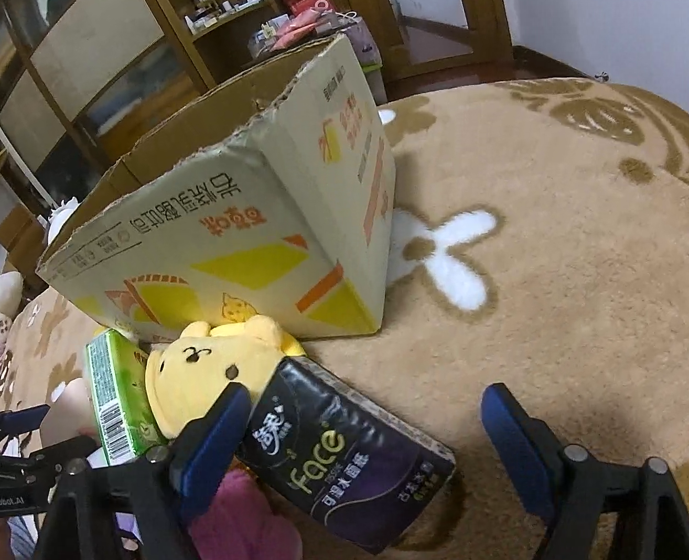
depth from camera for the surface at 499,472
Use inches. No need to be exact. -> 4 inches.
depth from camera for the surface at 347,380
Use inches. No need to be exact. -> 6 inches.
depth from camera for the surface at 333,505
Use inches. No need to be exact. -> 3 inches.
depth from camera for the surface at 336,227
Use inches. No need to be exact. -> 5 inches.
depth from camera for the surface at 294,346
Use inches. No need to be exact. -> 6 inches.
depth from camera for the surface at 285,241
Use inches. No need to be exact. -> 4 inches.
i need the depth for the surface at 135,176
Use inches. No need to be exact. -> 10 inches.
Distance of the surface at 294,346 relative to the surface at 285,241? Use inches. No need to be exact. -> 2 inches.
